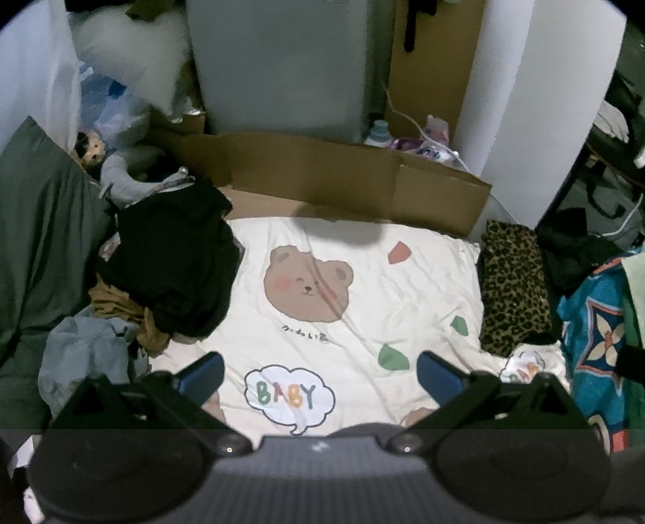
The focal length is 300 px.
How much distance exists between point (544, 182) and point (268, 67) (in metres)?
0.716

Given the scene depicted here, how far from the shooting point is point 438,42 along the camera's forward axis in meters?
0.620

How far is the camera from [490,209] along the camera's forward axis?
2.182 feet

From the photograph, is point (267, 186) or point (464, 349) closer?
point (464, 349)

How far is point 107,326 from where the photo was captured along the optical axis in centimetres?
46.7

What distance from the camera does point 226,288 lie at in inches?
24.35

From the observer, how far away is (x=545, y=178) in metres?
0.537

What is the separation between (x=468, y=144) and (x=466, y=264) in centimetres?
32.3

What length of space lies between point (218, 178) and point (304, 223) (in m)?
0.335

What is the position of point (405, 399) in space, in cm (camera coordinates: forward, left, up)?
(49.5, -15.7, -25.5)

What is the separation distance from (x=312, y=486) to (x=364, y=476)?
0.035ft

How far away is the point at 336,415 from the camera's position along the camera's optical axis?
0.482 m

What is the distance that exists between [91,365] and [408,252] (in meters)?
0.735

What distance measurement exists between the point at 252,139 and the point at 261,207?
0.194 metres

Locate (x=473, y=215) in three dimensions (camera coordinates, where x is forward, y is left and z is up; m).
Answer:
(0.691, -0.389, 0.126)

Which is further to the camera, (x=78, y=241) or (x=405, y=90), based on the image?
(x=405, y=90)

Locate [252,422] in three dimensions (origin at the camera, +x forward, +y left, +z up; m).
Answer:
(0.469, 0.127, -0.289)

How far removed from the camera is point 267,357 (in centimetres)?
54.3

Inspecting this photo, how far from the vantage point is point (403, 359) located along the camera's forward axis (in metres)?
0.546

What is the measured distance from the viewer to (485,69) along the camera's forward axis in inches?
21.31

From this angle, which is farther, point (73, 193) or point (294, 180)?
point (294, 180)
